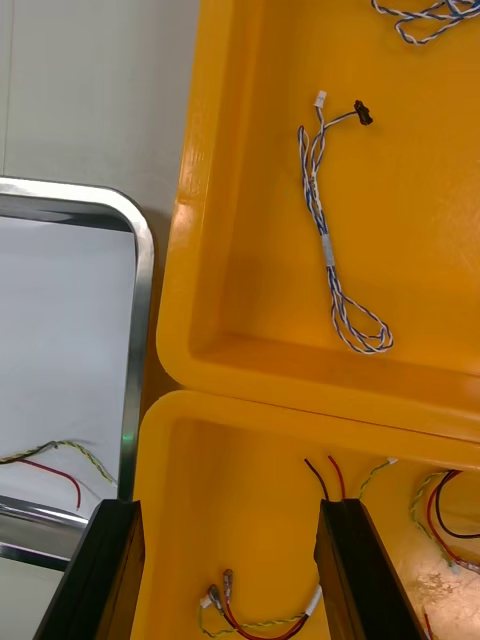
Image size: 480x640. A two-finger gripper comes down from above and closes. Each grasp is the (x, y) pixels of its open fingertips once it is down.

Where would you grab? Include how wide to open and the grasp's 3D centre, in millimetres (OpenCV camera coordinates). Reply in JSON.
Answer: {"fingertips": [[340, 129], [381, 104]], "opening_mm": 26, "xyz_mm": [76, -119, 229]}

